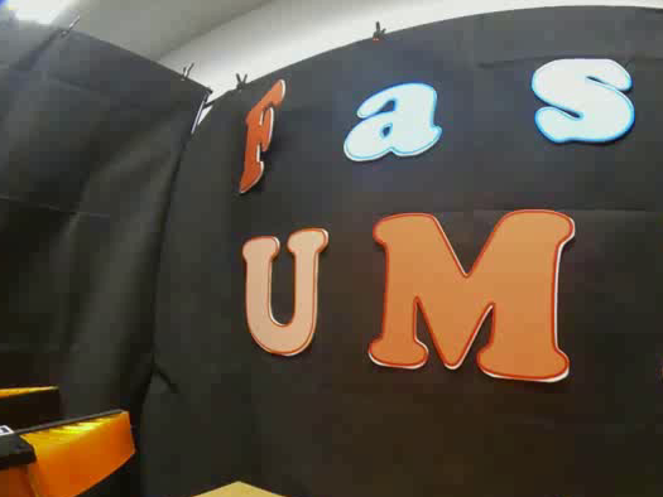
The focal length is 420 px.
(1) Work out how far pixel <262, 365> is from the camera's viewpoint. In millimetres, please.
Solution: 862 millimetres
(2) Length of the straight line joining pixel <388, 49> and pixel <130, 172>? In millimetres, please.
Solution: 708 millimetres
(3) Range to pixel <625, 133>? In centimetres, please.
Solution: 53.4 centimetres
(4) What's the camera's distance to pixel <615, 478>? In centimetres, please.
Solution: 42.6 centimetres
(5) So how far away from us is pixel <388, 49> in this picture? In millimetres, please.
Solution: 859 millimetres
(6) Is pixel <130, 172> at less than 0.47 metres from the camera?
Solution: no
